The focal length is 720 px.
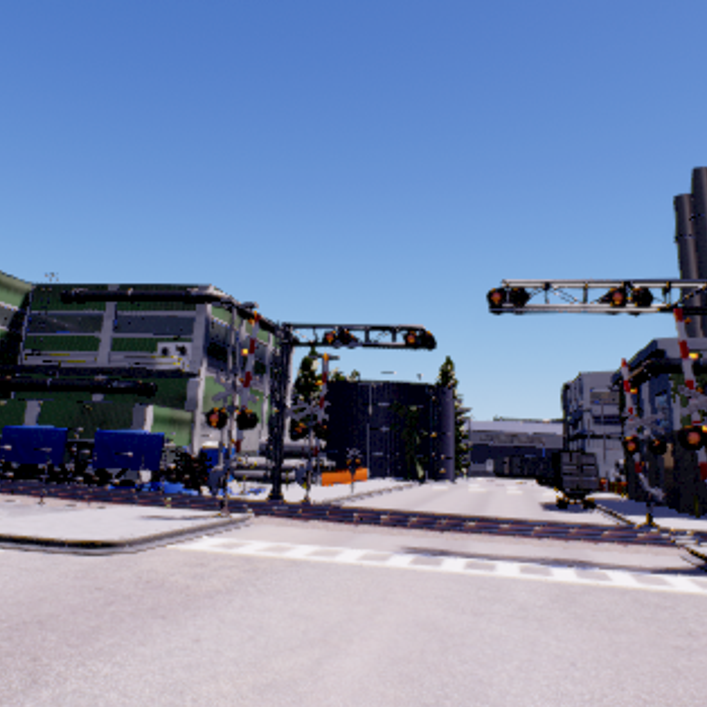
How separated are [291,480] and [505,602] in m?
47.1

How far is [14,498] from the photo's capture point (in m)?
30.6

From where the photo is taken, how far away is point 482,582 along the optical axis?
1774 centimetres

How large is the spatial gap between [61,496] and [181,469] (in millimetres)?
17688

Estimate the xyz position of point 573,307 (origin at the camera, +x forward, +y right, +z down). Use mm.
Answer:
(26025, 7801, -1828)

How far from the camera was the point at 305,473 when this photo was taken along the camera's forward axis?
3836cm

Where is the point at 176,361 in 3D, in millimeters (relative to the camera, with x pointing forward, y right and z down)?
(57221, -13981, 224)

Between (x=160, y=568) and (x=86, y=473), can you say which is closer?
(x=160, y=568)

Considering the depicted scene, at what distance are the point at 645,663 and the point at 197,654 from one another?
6295 millimetres

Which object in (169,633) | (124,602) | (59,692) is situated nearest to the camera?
(59,692)

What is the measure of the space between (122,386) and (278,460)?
22.7 metres

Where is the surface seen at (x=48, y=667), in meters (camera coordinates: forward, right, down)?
(9.34, -3.68, 3.65)

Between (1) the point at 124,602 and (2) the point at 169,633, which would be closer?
(2) the point at 169,633

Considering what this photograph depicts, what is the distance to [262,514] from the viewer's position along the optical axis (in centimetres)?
2924

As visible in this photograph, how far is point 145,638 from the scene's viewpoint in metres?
11.0

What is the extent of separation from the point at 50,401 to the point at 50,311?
13.1m

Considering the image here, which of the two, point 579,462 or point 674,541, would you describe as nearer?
point 674,541

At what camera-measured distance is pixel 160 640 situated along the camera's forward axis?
10.9m

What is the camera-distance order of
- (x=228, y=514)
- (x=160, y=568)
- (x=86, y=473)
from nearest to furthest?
(x=160, y=568), (x=228, y=514), (x=86, y=473)

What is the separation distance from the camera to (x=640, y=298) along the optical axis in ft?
82.8

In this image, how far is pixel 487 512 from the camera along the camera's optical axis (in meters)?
42.6

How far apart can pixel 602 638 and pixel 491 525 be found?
665 inches

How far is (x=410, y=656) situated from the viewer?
10.9 metres
